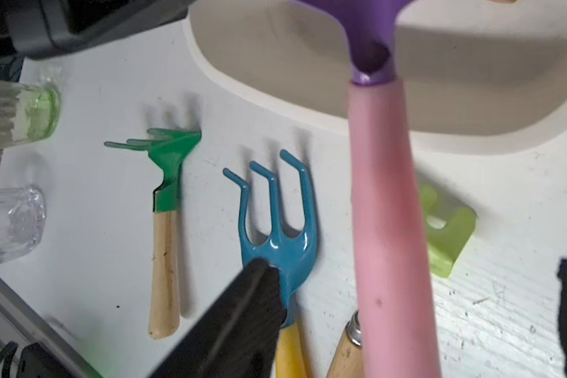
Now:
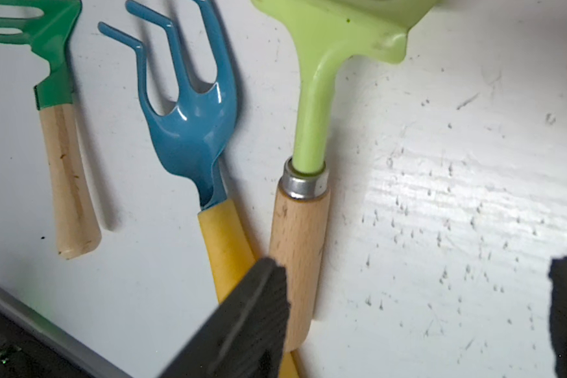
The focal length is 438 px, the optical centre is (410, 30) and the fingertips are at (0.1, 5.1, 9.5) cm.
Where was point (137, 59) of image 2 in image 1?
[241, 195]
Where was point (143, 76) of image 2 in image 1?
[243, 209]
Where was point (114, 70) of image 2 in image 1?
[216, 192]
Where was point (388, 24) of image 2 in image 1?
[439, 251]
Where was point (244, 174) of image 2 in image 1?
[309, 305]
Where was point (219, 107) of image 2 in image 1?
[302, 252]
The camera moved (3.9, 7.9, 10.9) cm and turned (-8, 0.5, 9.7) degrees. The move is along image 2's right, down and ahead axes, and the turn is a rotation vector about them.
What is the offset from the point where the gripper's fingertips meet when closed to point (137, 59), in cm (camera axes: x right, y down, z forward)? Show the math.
Match in image 1: (241, 195)
Lens distortion: small
With the camera's turn undone = (241, 195) rotated by (8, -0.5, -9.7) degrees = (268, 154)
Shift in x = 268 - 137 = 131 px
Pixels from centre = 268 - 410 = -142 px
Depth = (focal length * move right - pixels from centre * move ahead) / shift = (438 * 3.9 - (-142) * 10.9) / 131 = (1708.2 - (-1547.8)) / 131 = 3256 / 131 = 24.9 cm
Right of the camera = (x - centre x) * depth / focal length = (137 - 410) * 24.9 / 438 = -15.5 cm
Down from the camera = (y - centre y) * depth / focal length = (59 - 30) * 24.9 / 438 = 1.6 cm
Offset = (right, down, depth) - fingertips = (-15.5, 1.6, 24.9) - (0.1, 5.1, 9.5) = (-15.6, -3.5, 15.4) cm
Is that point where the fingertips would close? no
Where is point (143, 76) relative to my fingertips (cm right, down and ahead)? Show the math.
Match in image 1: (243, 209)
Lens distortion: small
With the camera's turn undone = (243, 209) rotated by (8, -0.5, -9.7) degrees = (273, 166)
Shift in x = 273 - 143 = 130 px
Pixels from centre = 273 - 410 = -137 px
Depth = (focal length * move right - pixels from centre * move ahead) / shift = (438 * 3.9 - (-137) * 10.9) / 130 = (1708.2 - (-1493.3)) / 130 = 3201.5 / 130 = 24.6 cm
Right of the camera ~ -15.1 cm
Down from the camera ~ 2.4 cm
Offset = (right, down, depth) - fingertips = (-15.1, 2.4, 24.6) - (0.1, 5.1, 9.5) = (-15.2, -2.7, 15.1) cm
Is that point where the fingertips would close? no
